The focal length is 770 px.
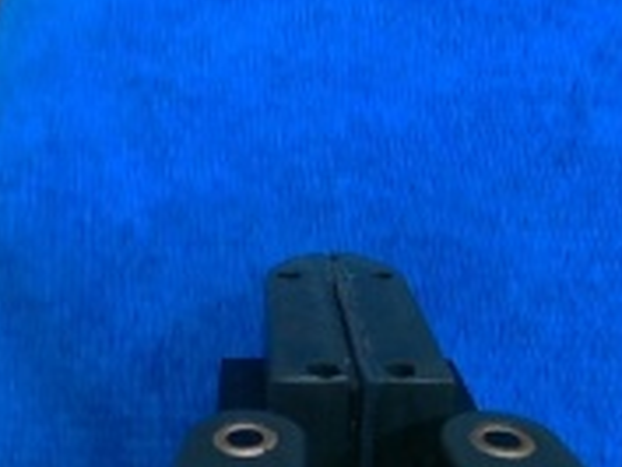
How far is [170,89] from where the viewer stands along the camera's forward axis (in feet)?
0.486

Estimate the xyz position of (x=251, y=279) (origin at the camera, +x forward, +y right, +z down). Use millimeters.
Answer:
(129, -10, 8)

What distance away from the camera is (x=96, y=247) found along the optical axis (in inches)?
5.11

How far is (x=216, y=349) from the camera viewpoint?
0.113m

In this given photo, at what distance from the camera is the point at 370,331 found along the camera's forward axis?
0.285 ft

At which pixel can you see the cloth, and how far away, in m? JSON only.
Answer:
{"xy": [567, 117], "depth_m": 0.154}

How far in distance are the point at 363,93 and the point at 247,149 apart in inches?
1.04

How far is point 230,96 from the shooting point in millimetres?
148

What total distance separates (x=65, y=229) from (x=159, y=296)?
0.021 metres

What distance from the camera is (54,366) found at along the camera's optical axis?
119 mm

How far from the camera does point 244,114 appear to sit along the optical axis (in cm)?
14.7

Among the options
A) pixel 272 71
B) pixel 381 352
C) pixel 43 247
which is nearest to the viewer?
pixel 381 352

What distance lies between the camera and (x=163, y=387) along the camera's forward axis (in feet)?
0.381

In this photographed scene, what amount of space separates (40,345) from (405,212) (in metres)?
0.068

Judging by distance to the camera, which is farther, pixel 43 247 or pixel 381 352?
pixel 43 247

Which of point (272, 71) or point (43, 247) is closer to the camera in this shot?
point (43, 247)

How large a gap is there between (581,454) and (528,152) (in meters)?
0.057

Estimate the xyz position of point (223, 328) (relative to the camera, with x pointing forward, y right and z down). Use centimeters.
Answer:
(11.6, -1.4, 1.5)
